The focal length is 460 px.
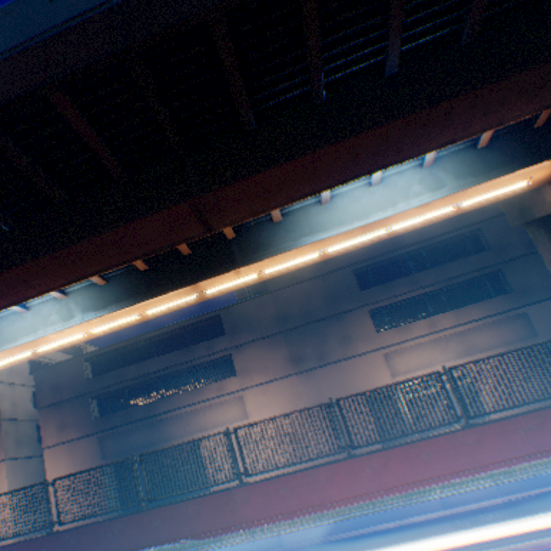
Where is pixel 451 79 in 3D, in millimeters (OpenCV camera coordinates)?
(3861, -4388, 11426)

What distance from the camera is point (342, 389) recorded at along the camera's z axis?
30.2 m

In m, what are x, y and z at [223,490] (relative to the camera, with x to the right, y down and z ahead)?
(-1.17, 4.80, 9.86)

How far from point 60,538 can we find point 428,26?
1459 cm

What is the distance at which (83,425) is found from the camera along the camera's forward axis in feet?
103

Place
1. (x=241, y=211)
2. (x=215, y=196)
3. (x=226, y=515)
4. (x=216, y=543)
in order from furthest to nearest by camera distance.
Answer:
(x=241, y=211) > (x=215, y=196) > (x=226, y=515) > (x=216, y=543)

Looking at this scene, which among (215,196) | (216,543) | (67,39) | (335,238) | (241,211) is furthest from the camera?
(335,238)

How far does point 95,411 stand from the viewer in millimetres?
32068

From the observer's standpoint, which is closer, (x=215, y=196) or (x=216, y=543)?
(x=216, y=543)

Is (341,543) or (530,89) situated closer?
(341,543)

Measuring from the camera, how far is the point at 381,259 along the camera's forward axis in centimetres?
3262

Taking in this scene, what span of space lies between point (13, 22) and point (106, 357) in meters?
28.4

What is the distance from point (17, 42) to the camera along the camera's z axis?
29.8ft

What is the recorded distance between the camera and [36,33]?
907 cm

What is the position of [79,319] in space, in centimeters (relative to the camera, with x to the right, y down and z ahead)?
(-760, 174, 1666)

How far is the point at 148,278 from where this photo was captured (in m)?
16.8

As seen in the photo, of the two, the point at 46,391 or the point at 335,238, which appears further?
the point at 46,391

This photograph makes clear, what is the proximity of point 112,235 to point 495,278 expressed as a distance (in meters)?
27.4

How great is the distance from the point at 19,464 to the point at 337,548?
37544 millimetres

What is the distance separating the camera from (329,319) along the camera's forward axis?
31.7 meters

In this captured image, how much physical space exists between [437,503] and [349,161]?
8.52m

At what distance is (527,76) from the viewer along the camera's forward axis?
37.6ft

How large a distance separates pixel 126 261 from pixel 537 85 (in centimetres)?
1116
